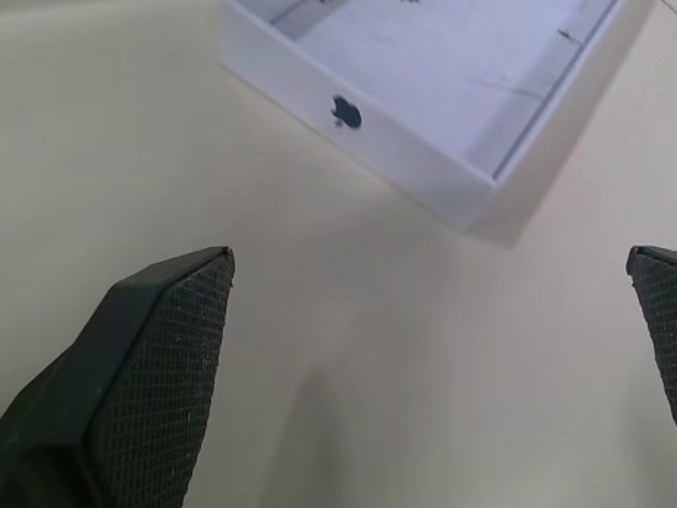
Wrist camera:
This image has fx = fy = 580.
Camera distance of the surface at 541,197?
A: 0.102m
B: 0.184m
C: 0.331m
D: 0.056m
B: 0.184m
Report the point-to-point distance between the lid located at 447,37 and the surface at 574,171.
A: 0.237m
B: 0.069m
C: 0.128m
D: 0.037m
B: 0.069m
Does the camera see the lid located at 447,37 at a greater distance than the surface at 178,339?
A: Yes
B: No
A: Yes
